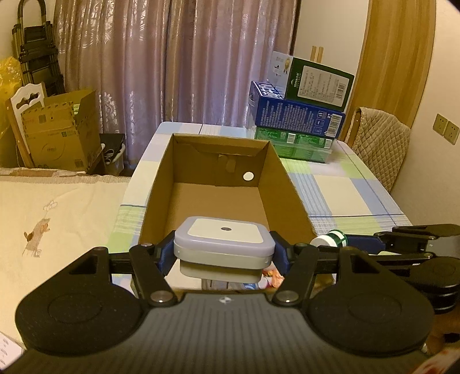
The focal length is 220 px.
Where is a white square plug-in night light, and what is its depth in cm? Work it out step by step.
Location: (224, 240)
Opposite edges: (174, 244), (273, 255)
Span in pixels = sqrt((273 - 174)^2 + (255 - 244)^2) = 100 px
Physical span: about 5.6 cm
Distance from the camera = focal length * physical span / span in pixels = 220 * 5.6 / 100 = 12.3 cm
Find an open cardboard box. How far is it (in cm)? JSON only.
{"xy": [221, 184], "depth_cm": 51.3}
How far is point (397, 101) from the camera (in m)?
0.74
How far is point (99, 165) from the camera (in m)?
1.20
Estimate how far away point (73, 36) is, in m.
1.05
